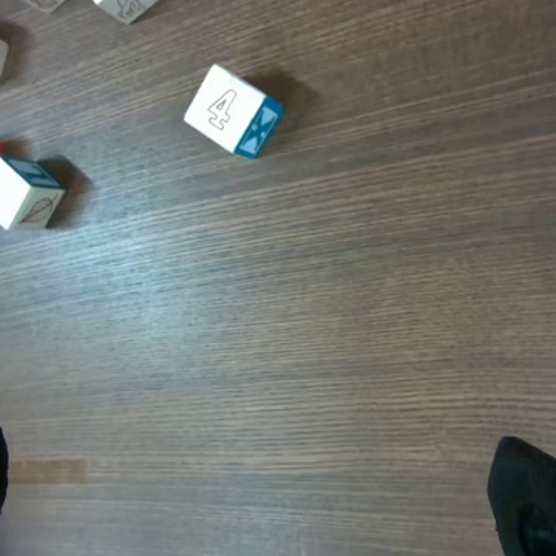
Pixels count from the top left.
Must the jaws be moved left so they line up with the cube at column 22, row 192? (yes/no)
yes
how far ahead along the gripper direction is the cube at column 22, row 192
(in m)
~0.19 m
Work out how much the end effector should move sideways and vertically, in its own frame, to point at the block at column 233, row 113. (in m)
0.01 m to the left and 0.04 m up
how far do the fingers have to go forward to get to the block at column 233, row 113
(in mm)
~166 mm
